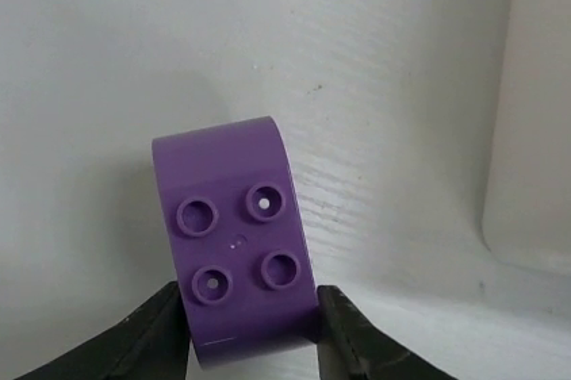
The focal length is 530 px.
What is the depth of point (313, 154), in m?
0.182
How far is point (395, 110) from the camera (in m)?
0.189
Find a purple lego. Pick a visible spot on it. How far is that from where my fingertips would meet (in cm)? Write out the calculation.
Where the fingertips would meet: at (262, 296), depth ≈ 14.9 cm
Purple lego: at (223, 177), depth ≈ 12.2 cm
Forward = object depth - fingertip depth = 12.2 - 14.9 = -2.7 cm
Right of the fingertips ≈ -0.8 cm
Down from the fingertips ≈ -3.0 cm
Straight-line distance = √(forward² + right² + down²) = √((-2.7)² + (-0.8)² + (-3.0)²) = 4.1 cm
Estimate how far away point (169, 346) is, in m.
0.114
